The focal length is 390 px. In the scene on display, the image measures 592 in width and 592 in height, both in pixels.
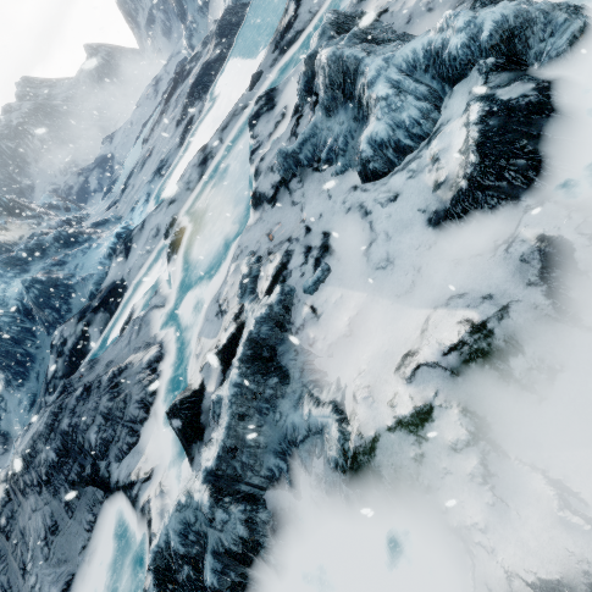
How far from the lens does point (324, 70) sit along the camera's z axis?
622 centimetres

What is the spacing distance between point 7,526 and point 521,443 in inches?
439

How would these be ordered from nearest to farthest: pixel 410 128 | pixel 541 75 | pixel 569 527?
pixel 569 527 → pixel 541 75 → pixel 410 128

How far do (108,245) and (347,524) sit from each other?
62.2 ft

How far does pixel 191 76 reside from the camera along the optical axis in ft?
101

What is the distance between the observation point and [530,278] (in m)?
3.38

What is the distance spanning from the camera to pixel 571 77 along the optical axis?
4106 mm

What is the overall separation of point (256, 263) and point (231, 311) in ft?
3.23

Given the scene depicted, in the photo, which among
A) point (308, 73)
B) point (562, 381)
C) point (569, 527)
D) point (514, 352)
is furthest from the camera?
point (308, 73)

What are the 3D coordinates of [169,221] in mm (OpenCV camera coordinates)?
(-4818, -2826, 14182)

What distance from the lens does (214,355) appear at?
247 inches

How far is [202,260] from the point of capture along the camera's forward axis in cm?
1063

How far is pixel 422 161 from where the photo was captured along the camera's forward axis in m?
4.76

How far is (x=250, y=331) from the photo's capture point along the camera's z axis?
5680mm

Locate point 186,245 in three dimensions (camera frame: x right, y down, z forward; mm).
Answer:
(-3434, -1570, 11746)

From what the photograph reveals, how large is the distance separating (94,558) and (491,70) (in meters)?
9.76

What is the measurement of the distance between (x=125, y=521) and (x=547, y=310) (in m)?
7.53

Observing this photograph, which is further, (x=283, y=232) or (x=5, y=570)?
(x=5, y=570)

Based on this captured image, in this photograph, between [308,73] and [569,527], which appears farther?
[308,73]

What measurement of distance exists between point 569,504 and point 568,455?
31 centimetres

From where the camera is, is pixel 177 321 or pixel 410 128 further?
pixel 177 321

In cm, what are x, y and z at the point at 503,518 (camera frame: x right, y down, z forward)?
(142, 153, 295)

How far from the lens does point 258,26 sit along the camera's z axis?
21442mm
